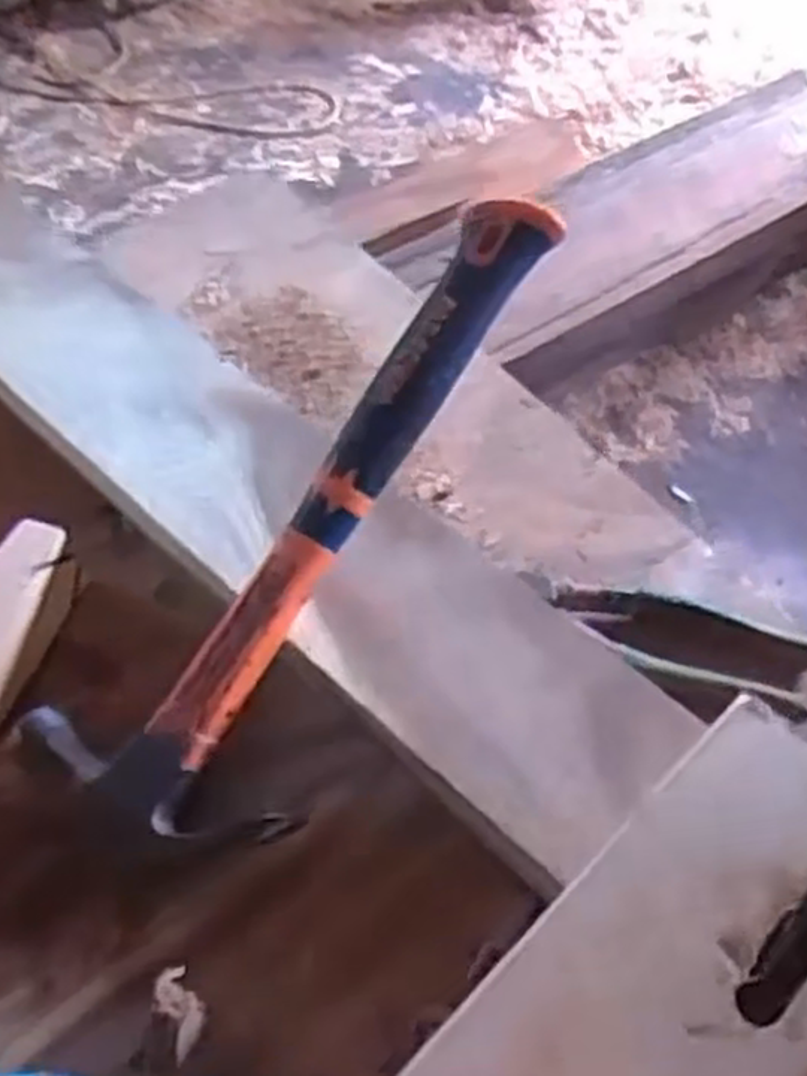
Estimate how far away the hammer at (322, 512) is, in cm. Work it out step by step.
Edge pixels: (563, 223), (77, 781)
True size parallel to the image plane ~ 31.9 cm
Apparent size = sqrt((563 - 77)**2 + (781 - 223)**2) = 740 px
Focal length ~ 1070 px
Depth = focal length * true size / apparent size = 1070 * 31.9 / 740 = 46.1 cm
